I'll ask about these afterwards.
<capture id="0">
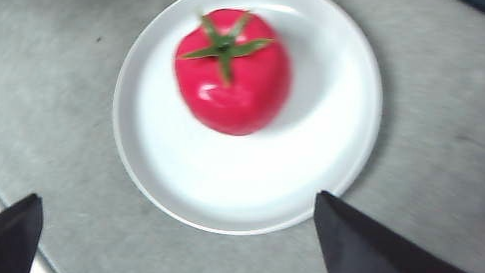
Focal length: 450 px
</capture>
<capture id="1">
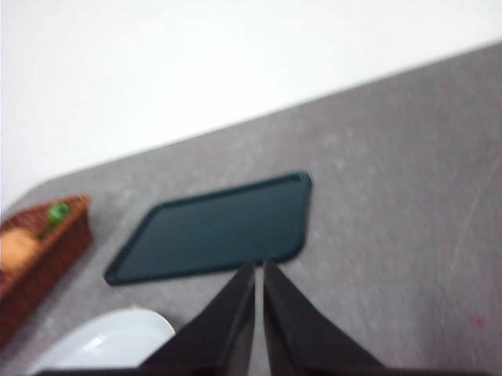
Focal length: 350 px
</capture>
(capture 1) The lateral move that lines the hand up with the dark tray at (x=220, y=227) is 4.7 centimeters to the left.
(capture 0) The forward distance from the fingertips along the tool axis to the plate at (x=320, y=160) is 15.8 centimeters.
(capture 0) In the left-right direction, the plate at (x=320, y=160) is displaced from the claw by 9.3 centimeters to the right.
